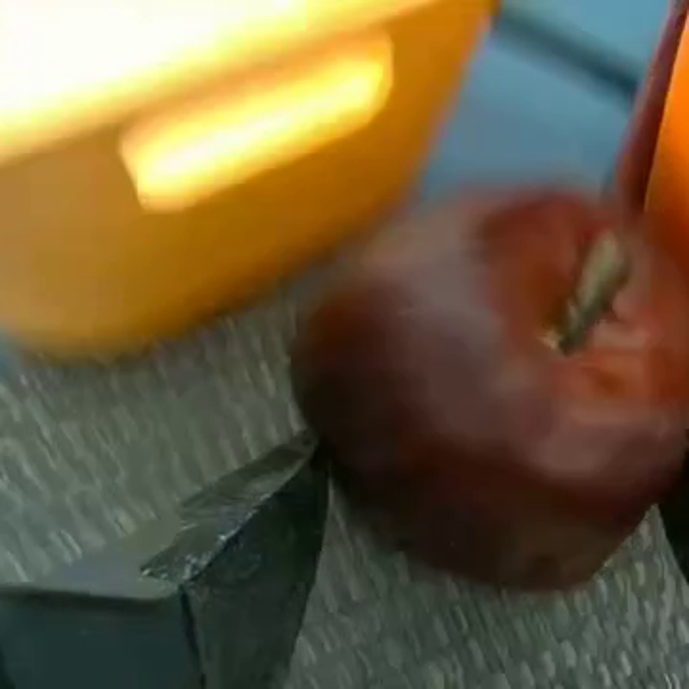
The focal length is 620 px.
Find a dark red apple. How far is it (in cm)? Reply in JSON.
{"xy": [502, 439], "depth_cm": 8.2}
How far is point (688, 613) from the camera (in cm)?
14.8
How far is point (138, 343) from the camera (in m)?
0.142
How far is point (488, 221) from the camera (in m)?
0.086
